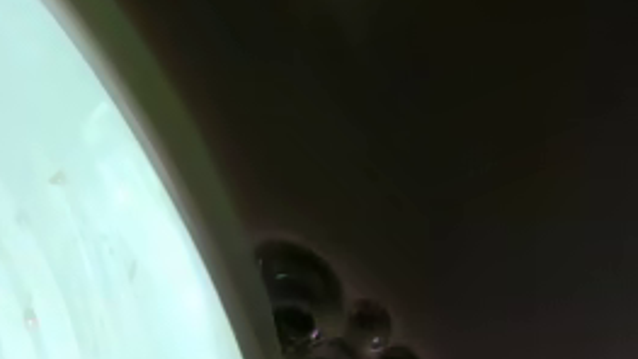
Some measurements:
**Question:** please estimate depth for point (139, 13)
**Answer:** around 0.084 m

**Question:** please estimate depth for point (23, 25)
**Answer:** around 0.085 m

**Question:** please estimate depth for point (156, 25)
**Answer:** around 0.084 m

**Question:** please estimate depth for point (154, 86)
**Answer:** around 0.086 m

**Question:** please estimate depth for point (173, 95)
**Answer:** around 0.086 m

